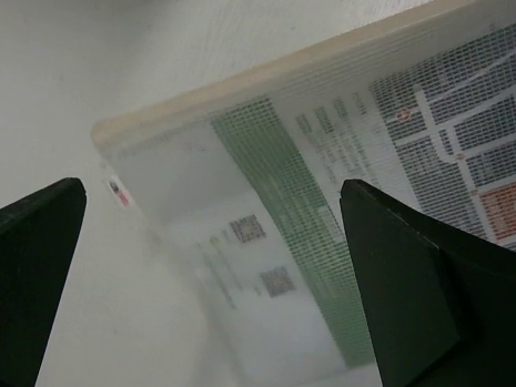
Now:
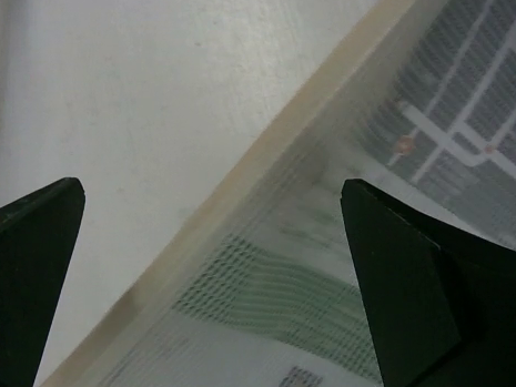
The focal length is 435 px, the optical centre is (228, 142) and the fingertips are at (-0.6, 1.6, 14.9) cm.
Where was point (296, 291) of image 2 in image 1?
[284, 164]
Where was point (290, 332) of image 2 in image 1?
[265, 190]
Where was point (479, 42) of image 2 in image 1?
[491, 76]
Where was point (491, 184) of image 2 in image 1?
[447, 181]
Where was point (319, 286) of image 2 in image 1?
[299, 171]
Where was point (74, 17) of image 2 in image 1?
out of view
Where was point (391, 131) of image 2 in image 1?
[399, 98]
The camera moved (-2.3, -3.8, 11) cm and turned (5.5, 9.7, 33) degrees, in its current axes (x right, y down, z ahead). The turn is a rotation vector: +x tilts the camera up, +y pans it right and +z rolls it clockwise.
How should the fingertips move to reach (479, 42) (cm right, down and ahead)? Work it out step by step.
In image 1: (491, 76)
Lens distortion: small
Corrected for the turn = (491, 76) rotated by (-5.5, -9.7, -33) degrees = (340, 19)
Disparity in x = 340 - 479 = -139 px
Pixels from centre = 340 - 228 = 112 px
Depth = (focal length * move right - pixels from centre * move ahead) / disparity = (435 * (-2.3) - 112 * 11) / (-139) = (-1000.5 - 1232) / (-139) = -2232.5 / (-139) = 16.1 cm
Right of the camera: about 9.5 cm
Down from the camera: about -3.7 cm
From the fingertips = (right, down, depth) - fingertips = (9.5, -3.7, 16.1) - (-0.6, 1.6, 14.9) = (10.1, -5.3, 1.2) cm
Would closing now pinch that exact spot? no
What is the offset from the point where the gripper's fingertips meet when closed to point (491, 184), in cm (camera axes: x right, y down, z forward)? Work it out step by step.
In image 1: (447, 181)
Lens distortion: small
Corrected for the turn = (447, 181) rotated by (-5.5, -9.7, -33) degrees = (363, 119)
Disparity in x = 363 - 491 = -128 px
Pixels from centre = 363 - 228 = 135 px
Depth = (focal length * move right - pixels from centre * move ahead) / disparity = (435 * (-2.3) - 135 * 11) / (-128) = (-1000.5 - 1485) / (-128) = -2485.5 / (-128) = 19.4 cm
Right of the camera: about 11.9 cm
Down from the camera: about 1.9 cm
From the fingertips = (right, down, depth) - fingertips = (11.9, 1.9, 19.4) - (-0.6, 1.6, 14.9) = (12.5, 0.3, 4.5) cm
Would closing now pinch that exact spot? no
